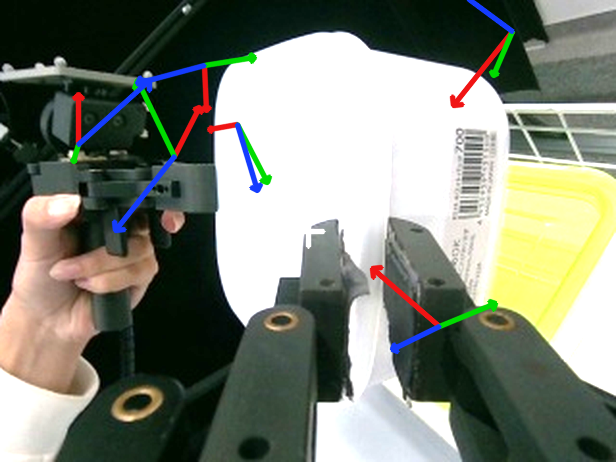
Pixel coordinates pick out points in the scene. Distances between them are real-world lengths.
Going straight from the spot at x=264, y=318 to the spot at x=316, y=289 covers 1.1 cm.
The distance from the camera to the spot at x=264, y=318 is 6.8 cm.
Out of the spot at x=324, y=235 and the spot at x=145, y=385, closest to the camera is the spot at x=145, y=385.
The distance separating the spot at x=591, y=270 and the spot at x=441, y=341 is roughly 10.1 cm.
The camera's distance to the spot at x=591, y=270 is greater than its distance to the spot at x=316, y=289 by 6.9 cm.
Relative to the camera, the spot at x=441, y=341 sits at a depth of 7.5 cm.
